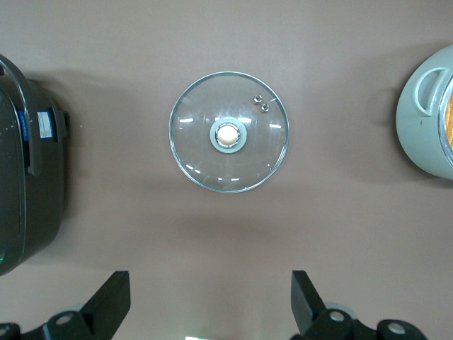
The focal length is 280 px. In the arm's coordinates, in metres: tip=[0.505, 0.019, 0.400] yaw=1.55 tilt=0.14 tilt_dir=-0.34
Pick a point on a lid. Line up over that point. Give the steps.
Lid: pixel (230, 129)
Spot straight below the gripper: (232, 159)
Error right in the image ≈ -0.001 m
Error up in the image ≈ 0.064 m
Image right, in the arm's axes = (cos(yaw), sin(yaw)) = (cos(1.55), sin(1.55)) = (0.021, 1.000)
Image up, in the arm's axes = (-sin(yaw), cos(yaw)) = (-1.000, 0.021)
Move = error right × image right + error up × image up = -0.001 × (0.021, 1.000) + 0.064 × (-1.000, 0.021) = (-0.064, 0.000) m
New position = tip + move = (0.505, 0.019) + (-0.064, 0.000) = (0.441, 0.019) m
Distance to move = √((-0.064)² + 0.000²) = 0.064 m
Lined up to begin with (within 0.02 m)? 0.064 ≥ 0.02, so no
